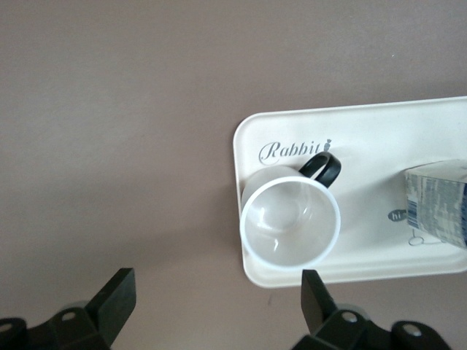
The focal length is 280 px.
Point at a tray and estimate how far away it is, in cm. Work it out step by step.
Location: (384, 138)
Edges: (348, 106), (362, 280)
Apparent size = sqrt((362 - 348)^2 + (280 - 106)^2) = 175 px
Real size: about 22.3 cm
Distance from the camera = focal length * real size / apparent size = 280 * 22.3 / 175 = 35.7 cm
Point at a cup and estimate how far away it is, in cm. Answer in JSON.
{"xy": [290, 215], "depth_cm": 34.9}
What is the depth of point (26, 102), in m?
0.325
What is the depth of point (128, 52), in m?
0.314
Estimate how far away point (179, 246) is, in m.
0.363
